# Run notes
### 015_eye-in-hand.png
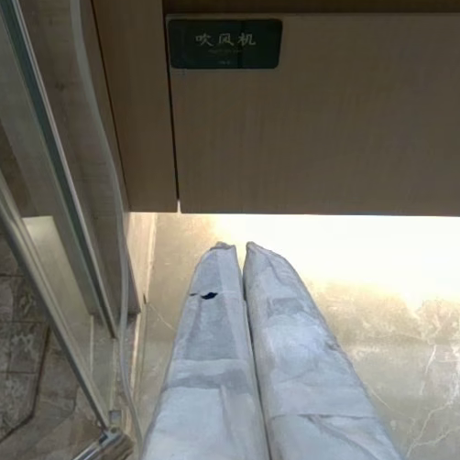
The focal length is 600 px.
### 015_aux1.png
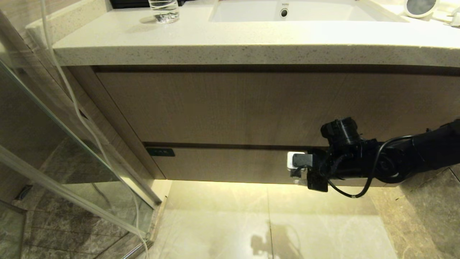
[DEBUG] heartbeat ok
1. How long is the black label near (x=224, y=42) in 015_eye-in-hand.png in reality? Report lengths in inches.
3.8
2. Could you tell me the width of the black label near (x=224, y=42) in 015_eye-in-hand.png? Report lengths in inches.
1.7
